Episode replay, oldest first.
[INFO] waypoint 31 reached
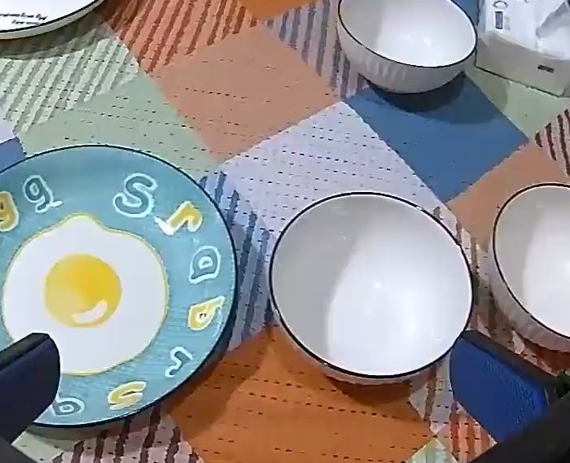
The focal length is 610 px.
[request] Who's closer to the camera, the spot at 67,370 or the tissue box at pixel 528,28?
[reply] the spot at 67,370
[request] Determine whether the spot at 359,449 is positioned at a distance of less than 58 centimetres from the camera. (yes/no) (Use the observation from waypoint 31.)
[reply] yes
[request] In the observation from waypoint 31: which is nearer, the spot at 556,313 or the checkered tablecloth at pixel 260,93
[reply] the spot at 556,313
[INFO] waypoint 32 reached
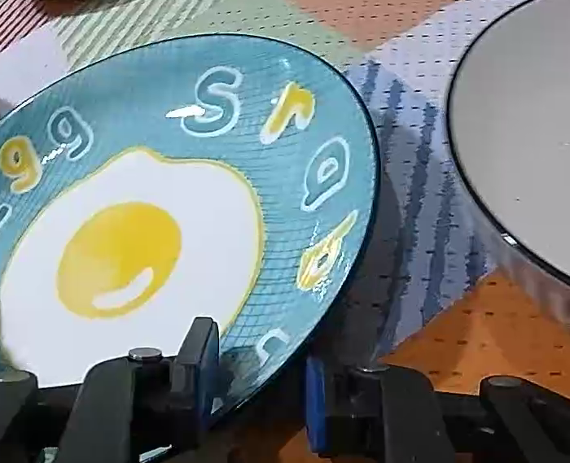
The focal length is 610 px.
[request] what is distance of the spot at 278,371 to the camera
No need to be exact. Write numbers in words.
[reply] thirteen centimetres
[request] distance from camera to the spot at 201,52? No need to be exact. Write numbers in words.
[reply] twenty-five centimetres
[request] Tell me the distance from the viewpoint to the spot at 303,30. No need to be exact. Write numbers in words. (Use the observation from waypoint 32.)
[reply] thirty centimetres
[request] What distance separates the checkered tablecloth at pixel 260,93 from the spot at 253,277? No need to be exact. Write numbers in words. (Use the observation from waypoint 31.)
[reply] eighteen centimetres
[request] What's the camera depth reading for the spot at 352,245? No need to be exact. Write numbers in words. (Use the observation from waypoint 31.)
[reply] forty centimetres
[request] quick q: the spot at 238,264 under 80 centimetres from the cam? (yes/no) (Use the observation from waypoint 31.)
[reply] yes
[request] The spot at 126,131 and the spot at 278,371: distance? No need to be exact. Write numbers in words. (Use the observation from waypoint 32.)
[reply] sixteen centimetres
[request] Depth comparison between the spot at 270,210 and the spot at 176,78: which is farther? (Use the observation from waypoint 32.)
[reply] the spot at 176,78
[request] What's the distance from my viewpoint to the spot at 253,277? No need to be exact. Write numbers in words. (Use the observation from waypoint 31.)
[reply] forty-one centimetres
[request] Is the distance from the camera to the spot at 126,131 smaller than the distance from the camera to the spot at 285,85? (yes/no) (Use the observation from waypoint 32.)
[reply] no
